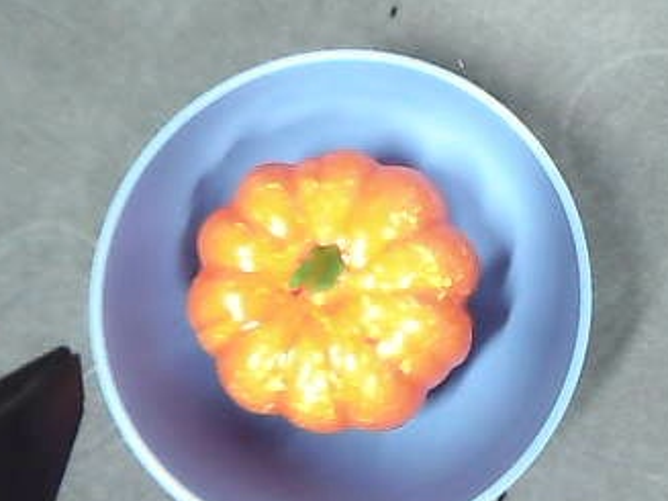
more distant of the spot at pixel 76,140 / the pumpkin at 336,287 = spot at pixel 76,140
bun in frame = false
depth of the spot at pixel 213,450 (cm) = 27.1
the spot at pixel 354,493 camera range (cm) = 26.9
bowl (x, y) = 536,283
